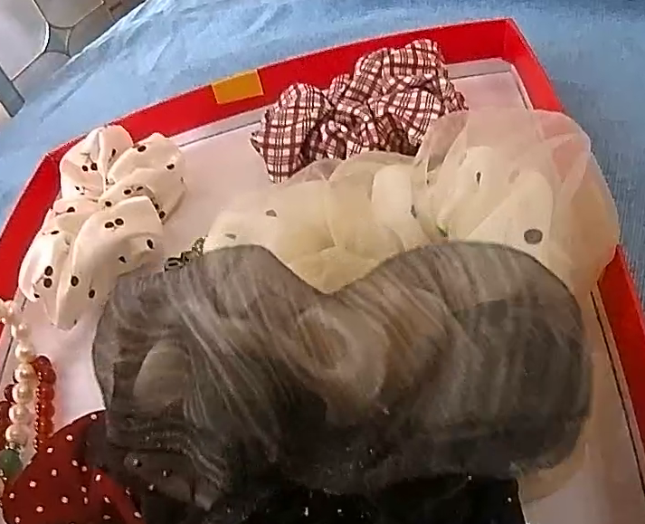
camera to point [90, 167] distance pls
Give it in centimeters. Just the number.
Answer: 24.3
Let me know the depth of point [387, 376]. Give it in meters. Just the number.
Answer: 0.086
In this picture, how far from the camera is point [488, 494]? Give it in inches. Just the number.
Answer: 3.6
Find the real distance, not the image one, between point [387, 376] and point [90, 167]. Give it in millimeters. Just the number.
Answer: 208
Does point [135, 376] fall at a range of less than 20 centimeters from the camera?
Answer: Yes.
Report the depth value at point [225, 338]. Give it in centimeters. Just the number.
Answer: 9.4
